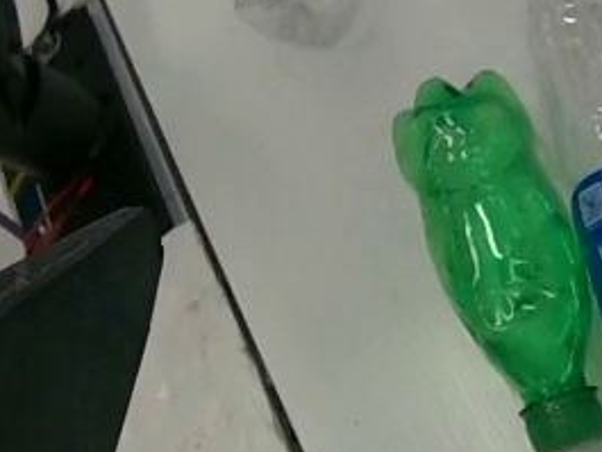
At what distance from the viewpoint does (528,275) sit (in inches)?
13.86

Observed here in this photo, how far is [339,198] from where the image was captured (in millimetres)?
461

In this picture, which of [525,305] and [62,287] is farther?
[525,305]

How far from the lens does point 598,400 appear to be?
1.109 ft

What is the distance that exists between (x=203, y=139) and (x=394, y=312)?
167 mm

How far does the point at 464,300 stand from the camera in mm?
367

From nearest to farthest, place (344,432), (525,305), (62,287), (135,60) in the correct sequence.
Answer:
1. (62,287)
2. (525,305)
3. (344,432)
4. (135,60)

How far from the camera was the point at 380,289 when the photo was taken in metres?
0.433

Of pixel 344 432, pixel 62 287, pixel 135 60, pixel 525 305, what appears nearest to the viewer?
pixel 62 287

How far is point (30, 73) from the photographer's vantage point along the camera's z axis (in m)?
0.501

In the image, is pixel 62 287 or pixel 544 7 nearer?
pixel 62 287

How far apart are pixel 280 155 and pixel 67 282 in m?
0.373

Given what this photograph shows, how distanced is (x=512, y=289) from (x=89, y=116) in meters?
0.292

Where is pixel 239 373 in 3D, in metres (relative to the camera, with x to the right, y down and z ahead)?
(-0.028, 0.071, 0.464)

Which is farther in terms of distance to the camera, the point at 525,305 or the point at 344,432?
the point at 344,432

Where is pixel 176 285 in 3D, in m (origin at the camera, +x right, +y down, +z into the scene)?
(-0.065, 0.030, 0.506)

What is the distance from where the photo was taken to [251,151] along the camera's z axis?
0.503 metres

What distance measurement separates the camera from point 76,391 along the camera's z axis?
12.5 cm

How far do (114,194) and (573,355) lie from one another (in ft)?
0.979

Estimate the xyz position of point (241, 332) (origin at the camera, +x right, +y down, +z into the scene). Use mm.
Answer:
(-28, 53, 474)

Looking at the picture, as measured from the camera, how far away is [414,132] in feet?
1.282

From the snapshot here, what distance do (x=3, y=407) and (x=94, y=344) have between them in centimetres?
2.5

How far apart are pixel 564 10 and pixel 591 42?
19 millimetres
